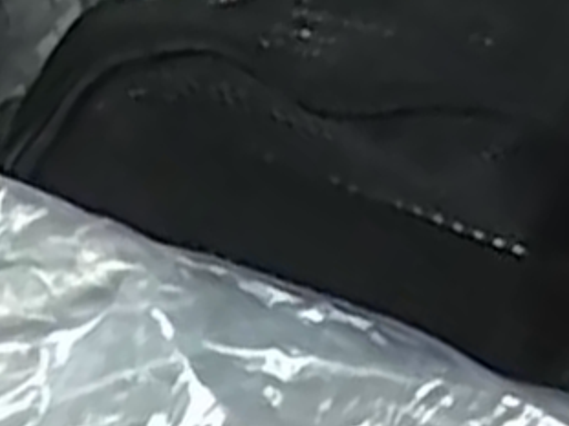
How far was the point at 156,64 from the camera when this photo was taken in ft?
1.43

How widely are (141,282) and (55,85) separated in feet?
0.23

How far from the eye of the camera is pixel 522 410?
40.7 centimetres

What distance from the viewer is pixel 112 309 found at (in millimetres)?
453

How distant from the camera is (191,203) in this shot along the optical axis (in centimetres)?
45.1

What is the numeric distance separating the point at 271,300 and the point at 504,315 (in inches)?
2.89

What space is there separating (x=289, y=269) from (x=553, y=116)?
0.309 feet

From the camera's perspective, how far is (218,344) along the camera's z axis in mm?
437

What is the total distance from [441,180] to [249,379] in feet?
0.27

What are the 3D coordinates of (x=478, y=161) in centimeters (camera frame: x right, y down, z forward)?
(5.6, -1.5, 41.5)

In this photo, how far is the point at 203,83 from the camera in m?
0.43

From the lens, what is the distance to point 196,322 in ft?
1.45

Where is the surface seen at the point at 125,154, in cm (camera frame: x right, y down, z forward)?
(-5.0, -1.8, 45.3)

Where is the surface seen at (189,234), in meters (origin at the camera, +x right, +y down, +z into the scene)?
(-0.030, 0.007, 0.458)

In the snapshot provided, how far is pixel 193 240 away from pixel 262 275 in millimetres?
25

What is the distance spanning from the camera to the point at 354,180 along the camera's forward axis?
1.380 ft

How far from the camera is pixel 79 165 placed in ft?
1.51

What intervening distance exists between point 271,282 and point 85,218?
0.07 meters
